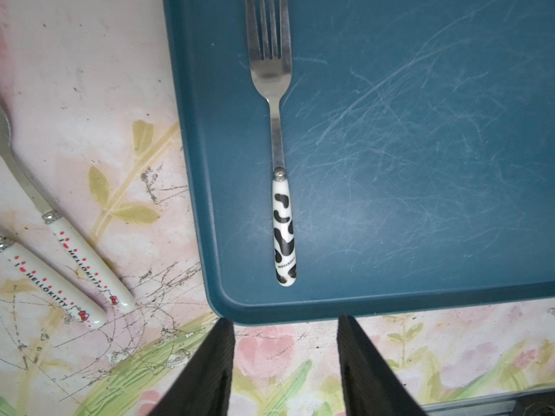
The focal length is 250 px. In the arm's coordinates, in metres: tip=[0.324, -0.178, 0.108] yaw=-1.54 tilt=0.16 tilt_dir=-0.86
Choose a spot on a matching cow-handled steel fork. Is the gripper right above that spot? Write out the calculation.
Matching cow-handled steel fork: pixel (269, 56)
Spot straight below the gripper: (272, 228)
Offset right in the picture ~ 0.002 m
Offset up in the picture ~ 0.100 m
Picture right, in the arm's axes = (cos(yaw), sin(yaw)) = (cos(-1.54), sin(-1.54)) = (0.031, -1.000)
Picture up, in the arm's axes = (-sin(yaw), cos(yaw)) = (1.000, 0.031)
Move = offset right * picture right + offset up * picture up = 0.002 * (0.031, -1.000) + 0.100 * (1.000, 0.031) = (0.100, 0.001) m
New position = tip + move = (0.324, -0.178) + (0.100, 0.001) = (0.424, -0.177) m
Distance to move = sqrt(0.100**2 + 0.001**2) = 0.100 m
Lined up (within 0.02 m)? 0.100 >= 0.02, so no
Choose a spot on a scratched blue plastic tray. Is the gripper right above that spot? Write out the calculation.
Scratched blue plastic tray: pixel (461, 109)
Spot straight below the gripper: (272, 228)
Offset right in the picture ~ 0.126 m
Offset up in the picture ~ 0.071 m
Picture right, in the arm's axes = (cos(yaw), sin(yaw)) = (cos(-1.54), sin(-1.54)) = (0.031, -1.000)
Picture up, in the arm's axes = (-sin(yaw), cos(yaw)) = (1.000, 0.031)
Move = offset right * picture right + offset up * picture up = 0.126 * (0.031, -1.000) + 0.071 * (1.000, 0.031) = (0.075, -0.124) m
New position = tip + move = (0.324, -0.178) + (0.075, -0.124) = (0.399, -0.302) m
Distance to move = sqrt(0.075**2 + (-0.124)**2) = 0.145 m
Lined up (within 0.02 m)? 0.145 >= 0.02, so no
